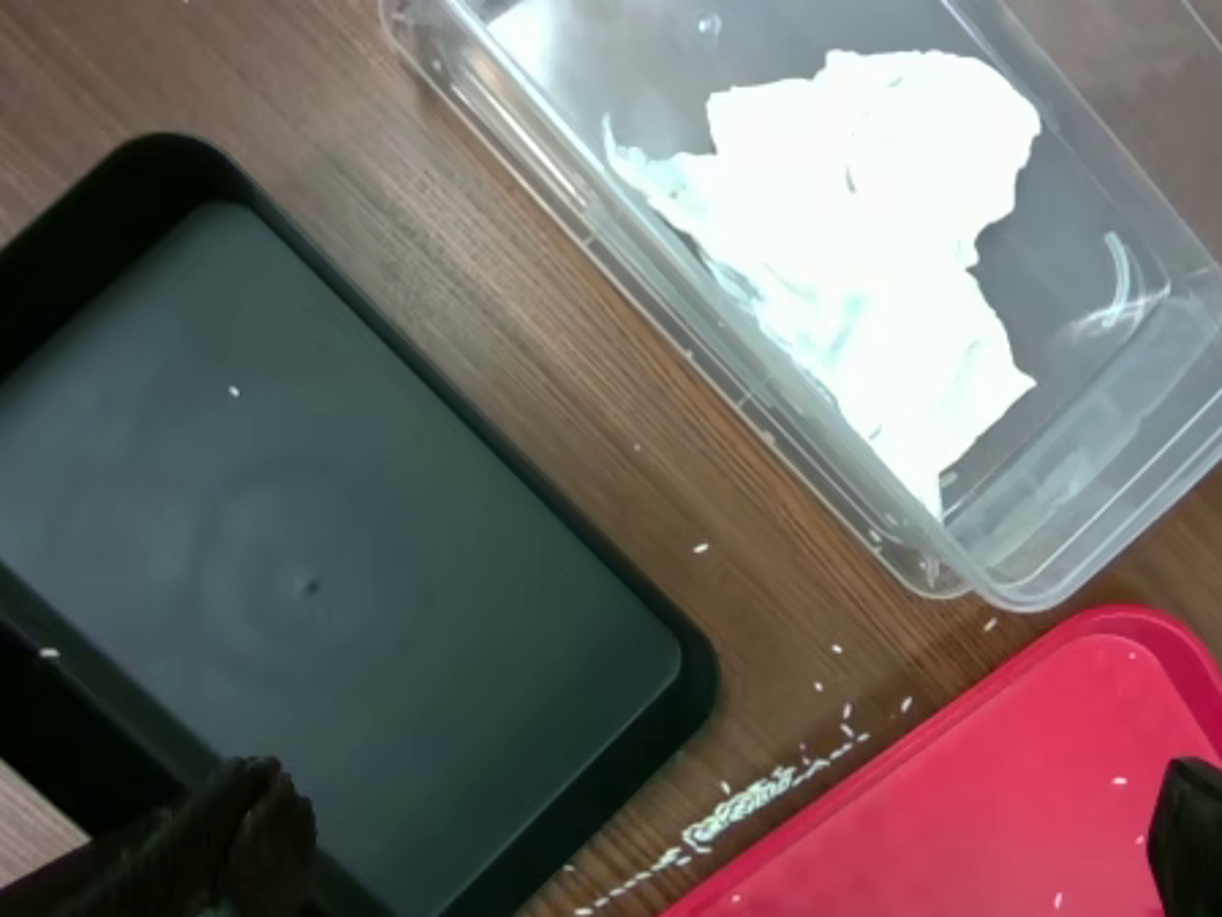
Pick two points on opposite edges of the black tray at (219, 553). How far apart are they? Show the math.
Actual span ≈ 19.6 cm
Opposite edges: (41, 788), (445, 387)
Apparent span = √((445 − 41)² + (788 − 387)²) = 569 px
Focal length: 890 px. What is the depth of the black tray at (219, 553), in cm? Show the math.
Distance = focal length × actual span ÷ apparent span = 890 × 19.6 ÷ 569 = 30.7 cm
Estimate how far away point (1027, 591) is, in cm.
26.1
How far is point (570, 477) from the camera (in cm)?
33.8
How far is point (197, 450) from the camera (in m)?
0.317
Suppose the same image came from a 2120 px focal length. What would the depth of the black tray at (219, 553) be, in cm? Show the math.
Distance = focal length × actual span ÷ apparent span = 2120 × 19.6 ÷ 569 = 73.0 cm
